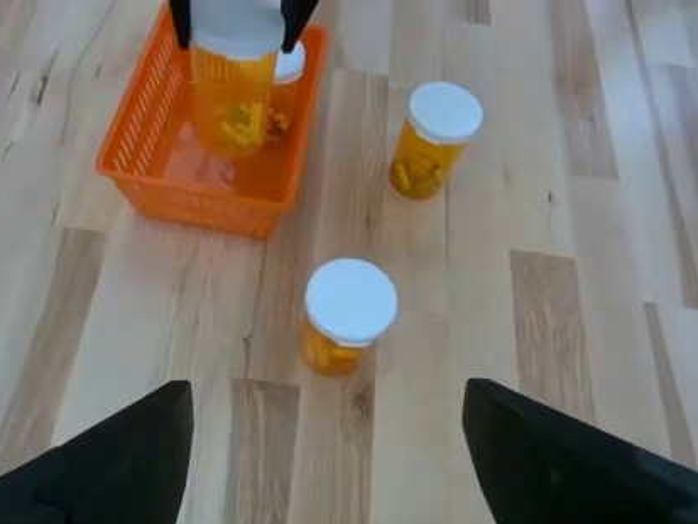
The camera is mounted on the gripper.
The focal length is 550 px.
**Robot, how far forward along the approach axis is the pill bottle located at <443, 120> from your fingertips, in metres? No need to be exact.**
~0.25m

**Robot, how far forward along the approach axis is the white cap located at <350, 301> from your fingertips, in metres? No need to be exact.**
~0.16m

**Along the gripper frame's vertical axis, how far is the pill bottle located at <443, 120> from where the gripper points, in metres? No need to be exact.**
Up: 0.05m

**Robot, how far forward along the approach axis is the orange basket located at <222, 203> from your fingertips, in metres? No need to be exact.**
~0.21m

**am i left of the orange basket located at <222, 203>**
No

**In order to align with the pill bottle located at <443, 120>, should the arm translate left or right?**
Right

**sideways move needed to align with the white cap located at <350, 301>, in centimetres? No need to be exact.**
Right: 2cm

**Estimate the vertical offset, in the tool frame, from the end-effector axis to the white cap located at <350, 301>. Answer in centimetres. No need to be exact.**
Down: 3cm

